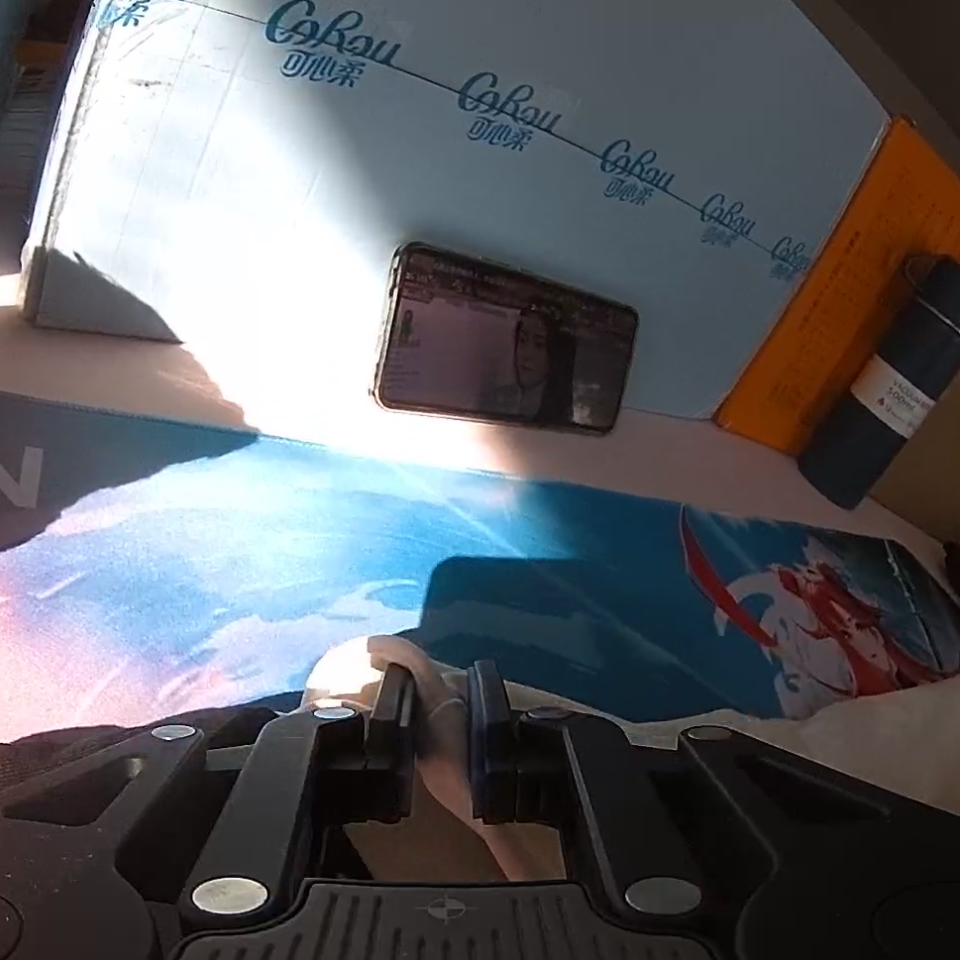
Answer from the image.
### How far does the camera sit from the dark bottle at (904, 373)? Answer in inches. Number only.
19.3

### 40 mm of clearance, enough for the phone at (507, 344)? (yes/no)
No

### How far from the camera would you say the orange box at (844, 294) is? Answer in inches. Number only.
19.5

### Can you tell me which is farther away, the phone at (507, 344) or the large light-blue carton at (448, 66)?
phone

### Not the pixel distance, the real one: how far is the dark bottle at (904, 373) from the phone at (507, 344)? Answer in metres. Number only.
0.353

